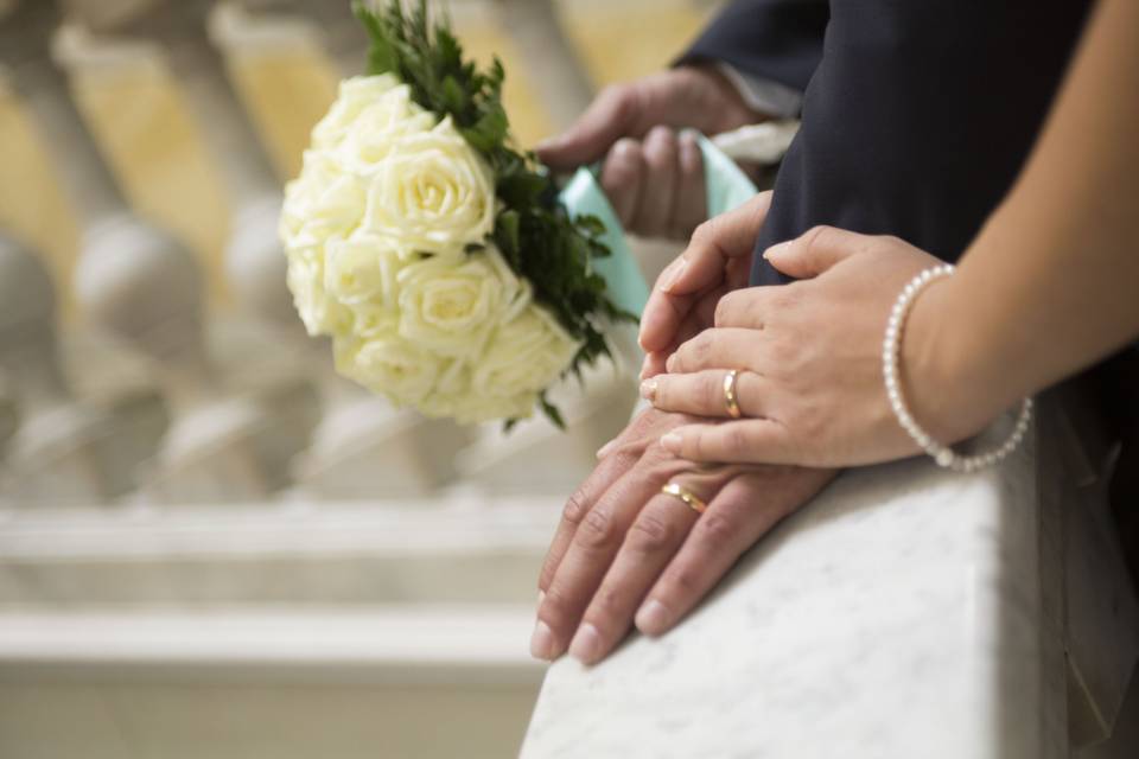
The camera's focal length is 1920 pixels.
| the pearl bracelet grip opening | 5.7 cm |
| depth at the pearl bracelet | 59.6 cm |
